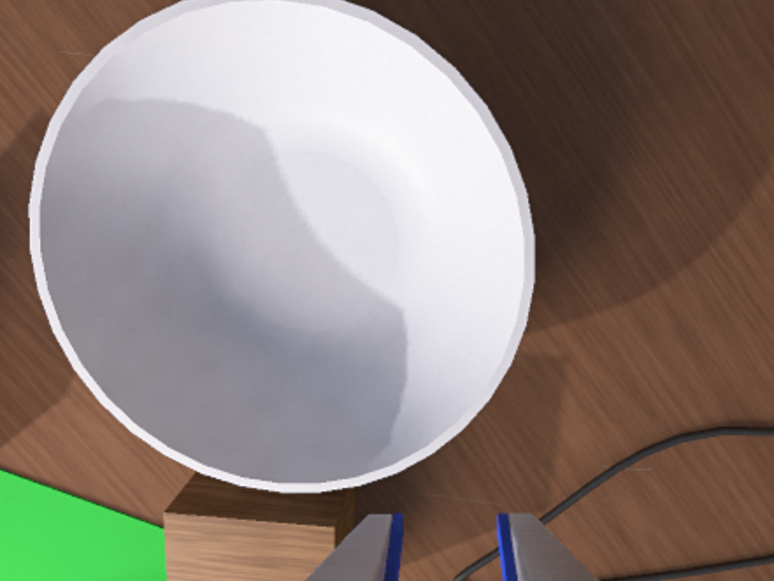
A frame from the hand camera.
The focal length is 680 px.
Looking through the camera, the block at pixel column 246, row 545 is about 22.2 cm away.
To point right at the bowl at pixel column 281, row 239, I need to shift 5.7 cm left and 4.4 cm up.
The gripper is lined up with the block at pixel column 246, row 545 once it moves 6.6 cm left and 5.0 cm down.
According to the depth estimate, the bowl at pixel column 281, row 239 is 23.2 cm from the camera.
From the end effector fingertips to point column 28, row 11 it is 20.9 cm.
